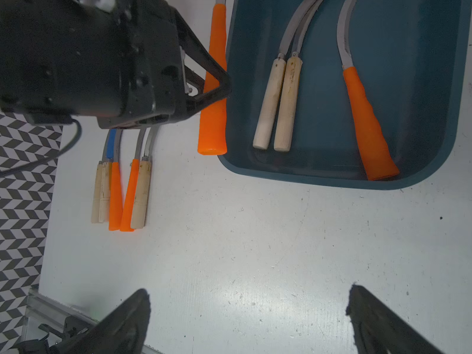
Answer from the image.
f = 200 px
Please report the left/right offset of the blue tray at column 408, row 37 from the gripper. Answer in cm. A rough figure will do.
Answer:
21 to the right
10 cm forward along the gripper axis — would that still leave it short of the blue tray at column 408, row 37? (yes/no)
Answer:
Yes
quick one: wrist camera frame, up or down for the fingers to point at the blue tray at column 408, row 37
Answer:
up
